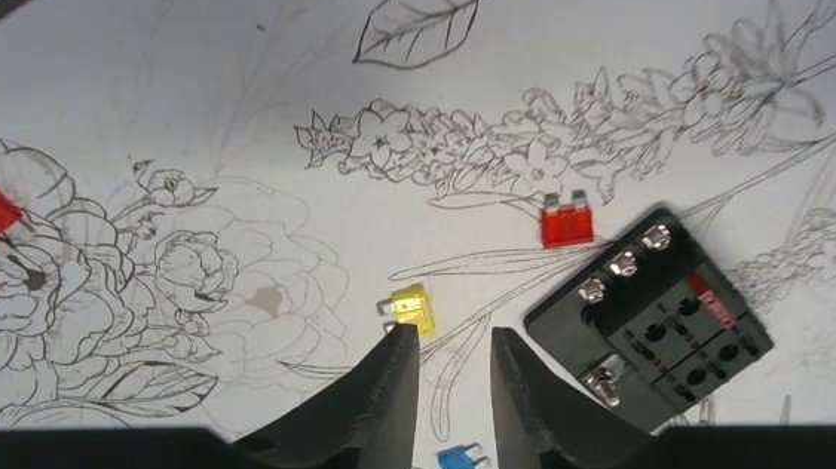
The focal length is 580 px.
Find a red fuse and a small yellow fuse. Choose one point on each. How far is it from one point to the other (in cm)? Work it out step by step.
Red fuse: pixel (566, 224), depth ≈ 20.9 cm
Small yellow fuse: pixel (407, 303), depth ≈ 21.6 cm
Gap across the image ≈ 6.4 cm
Depth gap = 21.6 − 20.9 = 0.7 cm
Total distance = √(gap across the image² + depth gap²) = √(6.4² + 0.7²) = 6.4 cm
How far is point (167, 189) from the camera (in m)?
0.19
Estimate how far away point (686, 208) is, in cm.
21.4
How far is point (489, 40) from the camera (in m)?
0.18
